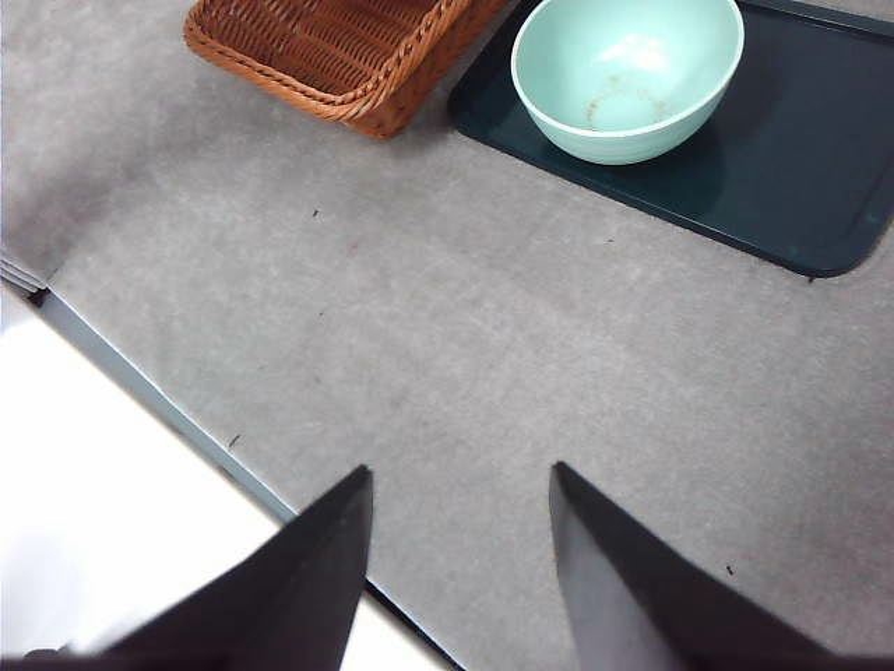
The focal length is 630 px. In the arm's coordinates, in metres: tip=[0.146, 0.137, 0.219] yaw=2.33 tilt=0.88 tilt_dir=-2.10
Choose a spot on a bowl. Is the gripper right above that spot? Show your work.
Bowl: at (627, 77)
Going straight down, the gripper lands at: (589, 582)
Offset right in the image ≈ 0.048 m
Offset up in the image ≈ 0.288 m
Image right, in the arm's axes = (cos(yaw), sin(yaw)) = (cos(2.33), sin(2.33)) = (-0.688, 0.725)
Image up, in the arm's axes = (-sin(yaw), cos(yaw)) = (-0.725, -0.688)
Move = offset right * image right + offset up * image up = 0.048 * (-0.688, 0.725) + 0.288 * (-0.725, -0.688) = (-0.242, -0.163) m
Goal = tip + move = (0.146, 0.137) + (-0.242, -0.163) = (-0.096, -0.026) m
Length of the move = sqrt((-0.242)^2 + (-0.163)^2) = 0.292 m
Lined up (within 0.02 m)? 0.292 >= 0.02, so no
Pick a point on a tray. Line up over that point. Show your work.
Tray: at (795, 154)
Going straight down, the gripper lands at: (589, 582)
Offset right in the image ≈ 0.130 m
Offset up in the image ≈ 0.217 m
Image right, in the arm's axes = (cos(yaw), sin(yaw)) = (cos(2.33), sin(2.33)) = (-0.688, 0.725)
Image up, in the arm's axes = (-sin(yaw), cos(yaw)) = (-0.725, -0.688)
Move = offset right * image right + offset up * image up = 0.130 * (-0.688, 0.725) + 0.217 * (-0.725, -0.688) = (-0.247, -0.055) m
Goal = tip + move = (0.146, 0.137) + (-0.247, -0.055) = (-0.101, 0.082) m
Length of the move = sqrt((-0.247)^2 + (-0.055)^2) = 0.253 m
Already lined up (within 0.02 m)? 0.253 >= 0.02, so no
